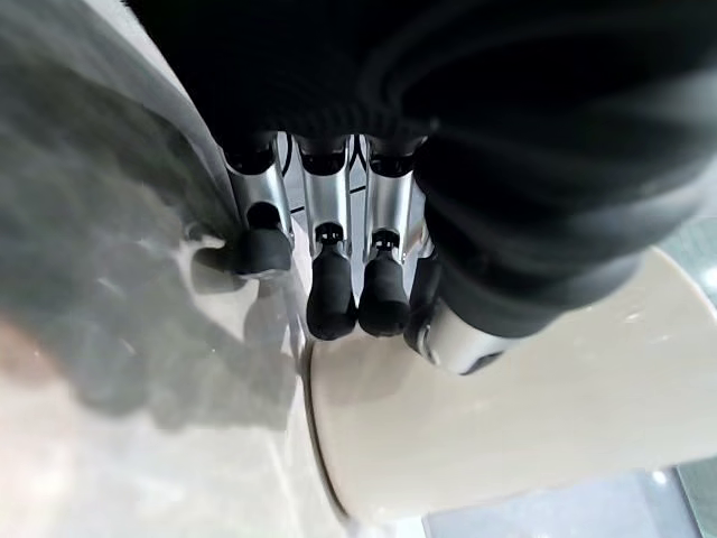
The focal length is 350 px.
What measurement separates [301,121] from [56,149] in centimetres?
4.8

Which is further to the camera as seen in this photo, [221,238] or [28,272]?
[221,238]

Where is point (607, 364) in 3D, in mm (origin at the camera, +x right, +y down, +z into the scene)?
(79, 23, 113)

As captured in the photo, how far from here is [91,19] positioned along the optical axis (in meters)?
0.088

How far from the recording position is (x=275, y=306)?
0.474 feet

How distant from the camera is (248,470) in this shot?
0.099 meters

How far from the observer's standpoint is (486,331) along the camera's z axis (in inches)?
3.51

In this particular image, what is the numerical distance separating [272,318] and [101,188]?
74 mm

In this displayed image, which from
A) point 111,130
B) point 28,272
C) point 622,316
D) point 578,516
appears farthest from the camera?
point 578,516

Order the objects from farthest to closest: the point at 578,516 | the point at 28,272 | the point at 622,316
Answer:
the point at 578,516, the point at 622,316, the point at 28,272

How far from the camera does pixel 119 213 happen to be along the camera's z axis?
0.254ft

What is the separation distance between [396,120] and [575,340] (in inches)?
3.76

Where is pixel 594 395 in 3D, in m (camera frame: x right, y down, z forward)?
(0.075, 0.034, 0.114)

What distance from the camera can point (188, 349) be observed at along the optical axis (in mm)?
89

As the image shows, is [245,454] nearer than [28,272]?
No

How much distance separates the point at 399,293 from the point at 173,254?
0.074 meters

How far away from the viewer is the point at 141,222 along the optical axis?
0.084m

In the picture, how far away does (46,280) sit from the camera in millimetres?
57

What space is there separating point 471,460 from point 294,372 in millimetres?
75

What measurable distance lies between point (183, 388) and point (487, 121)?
0.277ft

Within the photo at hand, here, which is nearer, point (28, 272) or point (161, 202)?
point (28, 272)

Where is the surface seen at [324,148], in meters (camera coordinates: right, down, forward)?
(-0.014, -0.047, 0.111)

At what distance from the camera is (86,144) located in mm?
74
